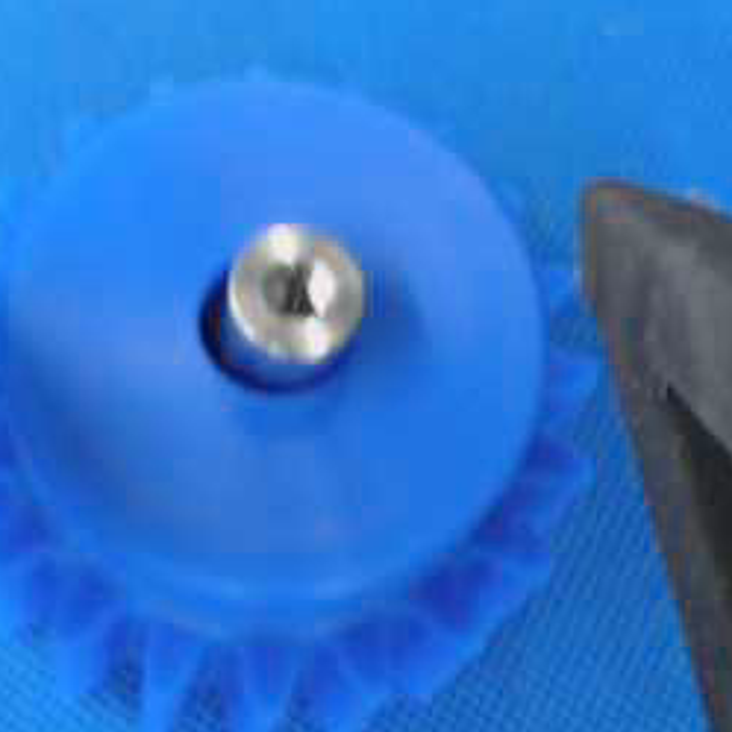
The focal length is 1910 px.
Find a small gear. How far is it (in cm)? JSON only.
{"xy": [263, 401], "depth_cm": 16.5}
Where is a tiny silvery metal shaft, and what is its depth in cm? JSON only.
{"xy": [298, 283], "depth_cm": 16.4}
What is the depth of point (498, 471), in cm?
16.4
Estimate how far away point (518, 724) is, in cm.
19.7
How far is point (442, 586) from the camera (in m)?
0.17
